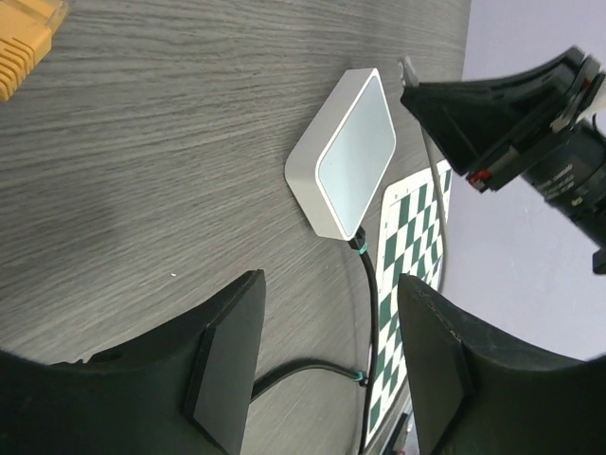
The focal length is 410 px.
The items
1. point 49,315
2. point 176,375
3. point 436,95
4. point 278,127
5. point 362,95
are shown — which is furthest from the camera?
point 436,95

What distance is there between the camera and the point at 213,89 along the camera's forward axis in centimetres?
18.3

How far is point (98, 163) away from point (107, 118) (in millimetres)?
16

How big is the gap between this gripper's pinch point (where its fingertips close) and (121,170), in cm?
8.4

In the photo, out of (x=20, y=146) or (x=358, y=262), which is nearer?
(x=20, y=146)

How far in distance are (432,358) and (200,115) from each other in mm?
138

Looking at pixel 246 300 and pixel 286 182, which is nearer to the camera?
pixel 246 300

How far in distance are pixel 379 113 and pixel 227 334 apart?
22.8 centimetres

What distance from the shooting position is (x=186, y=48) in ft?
0.54

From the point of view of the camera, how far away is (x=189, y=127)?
175mm

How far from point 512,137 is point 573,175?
4.7cm

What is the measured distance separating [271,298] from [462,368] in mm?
192

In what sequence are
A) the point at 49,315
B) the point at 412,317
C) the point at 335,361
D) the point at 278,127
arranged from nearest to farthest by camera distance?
the point at 412,317, the point at 49,315, the point at 278,127, the point at 335,361

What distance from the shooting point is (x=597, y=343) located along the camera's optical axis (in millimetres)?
679

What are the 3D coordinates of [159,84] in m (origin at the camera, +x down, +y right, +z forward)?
(-0.054, -0.054, 0.159)

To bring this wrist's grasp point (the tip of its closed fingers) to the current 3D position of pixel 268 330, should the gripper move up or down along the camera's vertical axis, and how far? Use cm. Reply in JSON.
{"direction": "down", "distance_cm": 4.6}

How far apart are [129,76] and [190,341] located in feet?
0.35

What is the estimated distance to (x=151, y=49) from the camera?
0.502 feet

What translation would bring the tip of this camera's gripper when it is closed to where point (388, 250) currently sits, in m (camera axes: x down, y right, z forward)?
(0.007, 0.085, 0.294)

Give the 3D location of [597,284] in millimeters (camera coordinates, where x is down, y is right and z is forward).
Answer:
(97, 497, 647)

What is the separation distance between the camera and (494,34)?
0.60m

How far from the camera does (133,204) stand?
0.16m

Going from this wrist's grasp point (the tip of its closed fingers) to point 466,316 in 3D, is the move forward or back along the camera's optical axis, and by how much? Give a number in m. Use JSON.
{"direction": "back", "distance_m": 0.052}

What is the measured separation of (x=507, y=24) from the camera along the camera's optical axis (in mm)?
588

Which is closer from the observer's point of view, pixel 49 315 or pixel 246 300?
pixel 246 300

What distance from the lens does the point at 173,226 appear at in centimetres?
17.8

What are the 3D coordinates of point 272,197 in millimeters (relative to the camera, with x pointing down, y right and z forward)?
(-17, -17, 237)
